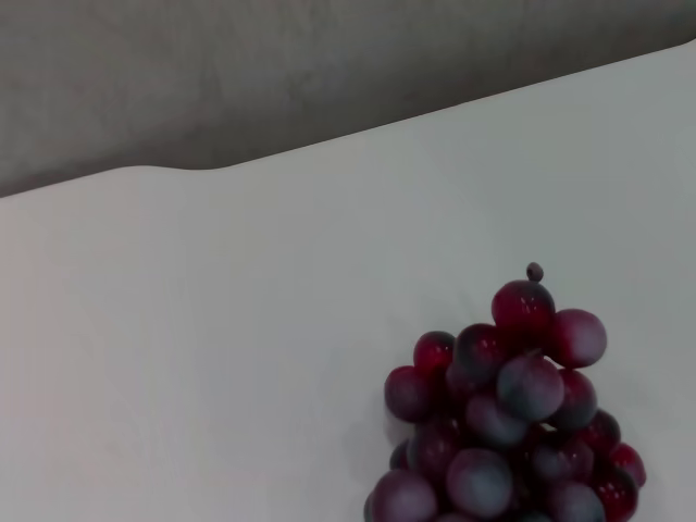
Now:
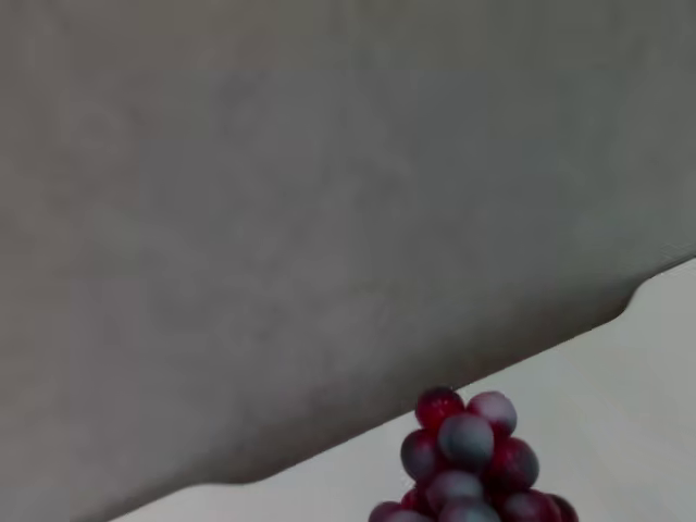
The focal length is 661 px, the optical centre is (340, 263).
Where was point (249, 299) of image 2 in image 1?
out of view
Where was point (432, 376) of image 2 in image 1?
[449, 89]
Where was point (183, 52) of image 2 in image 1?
out of view
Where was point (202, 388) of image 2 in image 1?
[145, 23]
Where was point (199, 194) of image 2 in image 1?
out of view
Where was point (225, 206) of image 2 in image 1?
out of view
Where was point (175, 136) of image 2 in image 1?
out of view
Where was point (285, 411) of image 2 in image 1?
[257, 93]
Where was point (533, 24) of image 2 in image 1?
out of view
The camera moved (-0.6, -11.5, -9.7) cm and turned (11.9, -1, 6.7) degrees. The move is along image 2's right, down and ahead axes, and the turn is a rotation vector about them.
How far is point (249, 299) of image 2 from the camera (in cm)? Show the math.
Match in image 1: out of view, so can't triangulate
Depth by eye: about 40.1 cm
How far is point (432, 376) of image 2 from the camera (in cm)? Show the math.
Match in image 1: (449, 89)
Lens distortion: small
Corrected for the turn = (449, 89) rotated by (-11.9, 1, -6.7) degrees = (444, 218)
Parallax in y = 218 - 376 = -158 px
Pixels from centre = 218 - 263 = -45 px
Depth = (focal length * move down - pixels from centre * move ahead) / parallax = (661 * (-11.5) - (-45) * (-9.7)) / (-158) = (-7601.5 - 436.5) / (-158) = -8038 / (-158) = 50.9 cm
